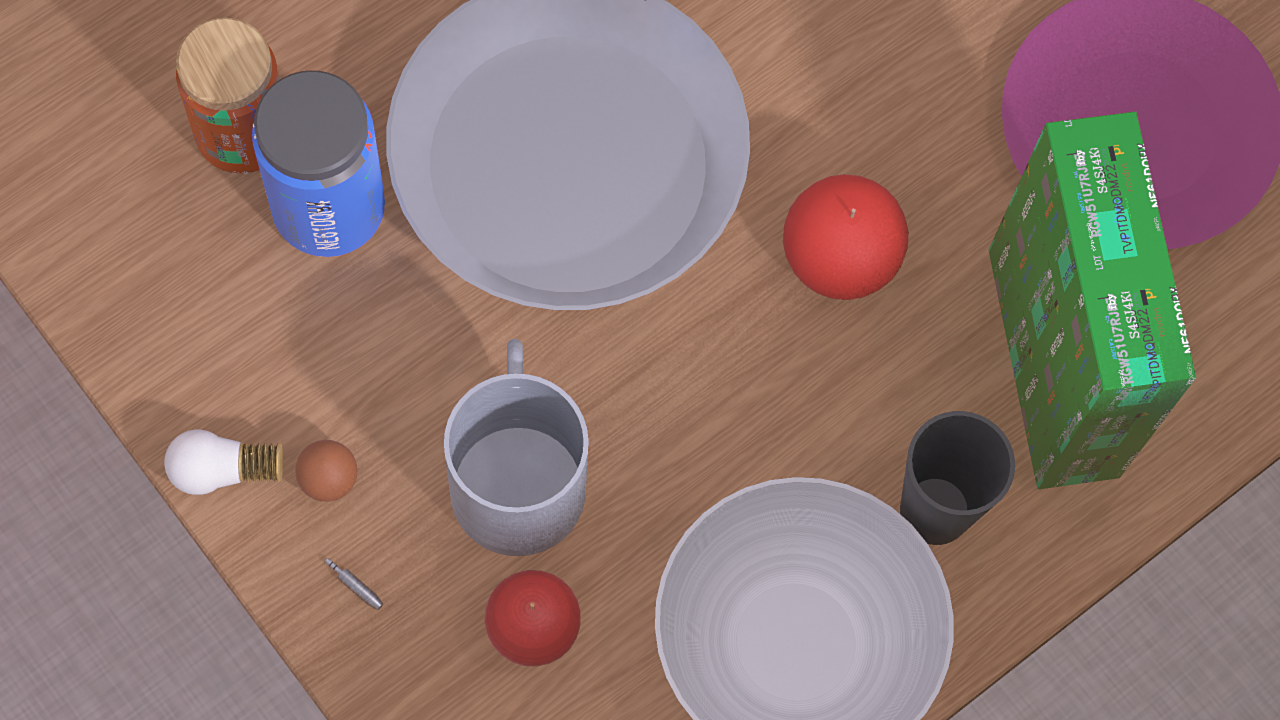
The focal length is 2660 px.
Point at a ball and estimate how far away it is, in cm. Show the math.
Location: (326, 470)
Endpoints: (304, 449), (347, 492)
Size in the image = sqrt((347 - 304)^2 + (492 - 449)^2) = 61 px
Actual size ≈ 3.9 cm
Distance from the camera = focal length * actual size / size in the image = 2660 * 3.9 / 61 = 170.1 cm
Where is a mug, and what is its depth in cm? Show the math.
Location: (516, 461)
Endpoints: (454, 513), (575, 405)
Size in the image = sqrt((575 - 454)^2 + (513 - 405)^2) = 162 px
Actual size ≈ 10.6 cm
Distance from the camera = focal length * actual size / size in the image = 2660 * 10.6 / 162 = 174.0 cm
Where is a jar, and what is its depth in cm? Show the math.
Location: (319, 163)
Endpoints: (262, 177), (376, 149)
Size in the image = sqrt((376 - 262)^2 + (177 - 149)^2) = 117 px
Actual size ≈ 7.3 cm
Distance from the camera = focal length * actual size / size in the image = 2660 * 7.3 / 117 = 166.0 cm
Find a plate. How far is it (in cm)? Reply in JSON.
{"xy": [1174, 95], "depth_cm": 181.9}
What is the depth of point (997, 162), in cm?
180.4
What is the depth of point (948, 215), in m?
1.791
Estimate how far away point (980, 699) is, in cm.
243.9
